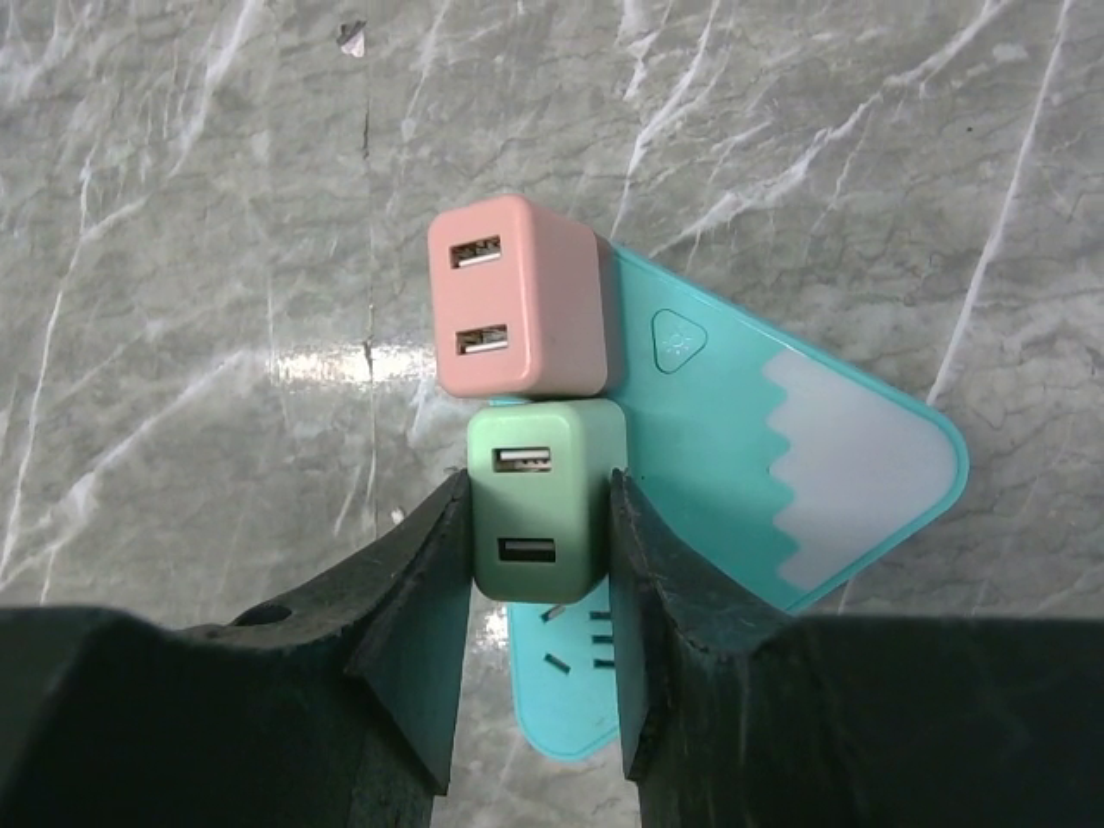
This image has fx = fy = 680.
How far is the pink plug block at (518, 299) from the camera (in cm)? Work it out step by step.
Real size: about 4.1 cm
Endpoints: (517, 195), (520, 393)
Size in pixels = sqrt((520 - 517)^2 + (393 - 195)^2) = 198 px
Depth = focal length * real size / size in pixels = 680 * 4.1 / 198 = 14.1 cm
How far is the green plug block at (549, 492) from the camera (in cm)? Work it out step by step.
Real size: about 4.1 cm
Endpoints: (544, 402), (556, 602)
Size in pixels = sqrt((556 - 544)^2 + (602 - 402)^2) = 200 px
Depth = focal length * real size / size in pixels = 680 * 4.1 / 200 = 13.9 cm
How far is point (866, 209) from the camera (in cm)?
19.8
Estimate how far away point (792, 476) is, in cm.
17.1
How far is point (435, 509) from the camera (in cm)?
12.4
